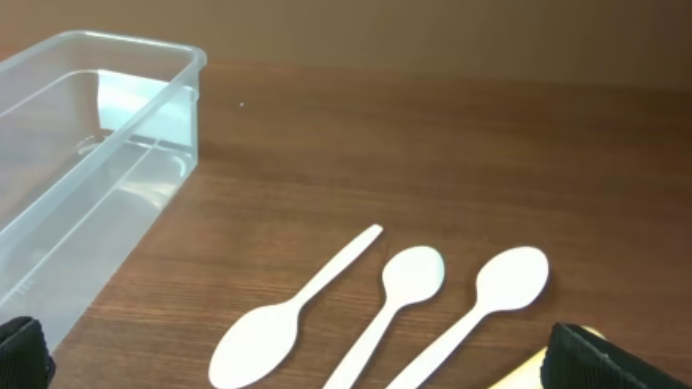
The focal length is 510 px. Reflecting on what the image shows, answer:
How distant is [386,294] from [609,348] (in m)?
0.263

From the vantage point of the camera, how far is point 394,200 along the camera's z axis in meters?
0.426

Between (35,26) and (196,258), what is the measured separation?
424 millimetres

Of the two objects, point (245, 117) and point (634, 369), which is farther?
point (245, 117)

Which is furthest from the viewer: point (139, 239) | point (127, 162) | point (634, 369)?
point (139, 239)

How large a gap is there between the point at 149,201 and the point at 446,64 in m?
0.410

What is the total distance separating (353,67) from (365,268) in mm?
336

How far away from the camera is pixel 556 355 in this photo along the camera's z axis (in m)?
0.098

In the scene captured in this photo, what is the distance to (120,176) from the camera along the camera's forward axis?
1.019 feet

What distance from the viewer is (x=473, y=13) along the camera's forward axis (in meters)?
0.595

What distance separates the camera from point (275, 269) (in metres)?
0.351

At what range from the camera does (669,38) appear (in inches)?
24.74

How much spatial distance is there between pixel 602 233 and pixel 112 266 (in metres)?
0.366

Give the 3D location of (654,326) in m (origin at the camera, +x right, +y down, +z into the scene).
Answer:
(0.196, 0.084, 0.354)

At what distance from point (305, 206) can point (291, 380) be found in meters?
0.152

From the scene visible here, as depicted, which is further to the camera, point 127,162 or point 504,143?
point 504,143

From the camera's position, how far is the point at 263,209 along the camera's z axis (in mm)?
398

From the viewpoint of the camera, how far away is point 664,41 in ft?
2.069

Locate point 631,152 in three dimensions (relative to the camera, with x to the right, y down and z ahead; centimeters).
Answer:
(28.0, -4.3, 53.2)

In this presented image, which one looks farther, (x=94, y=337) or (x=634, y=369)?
(x=94, y=337)

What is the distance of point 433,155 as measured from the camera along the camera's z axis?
489 mm

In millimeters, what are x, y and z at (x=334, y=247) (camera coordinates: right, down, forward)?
(-10, 38, 375)

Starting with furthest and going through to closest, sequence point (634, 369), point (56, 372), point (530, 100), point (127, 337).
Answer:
point (530, 100) → point (127, 337) → point (56, 372) → point (634, 369)
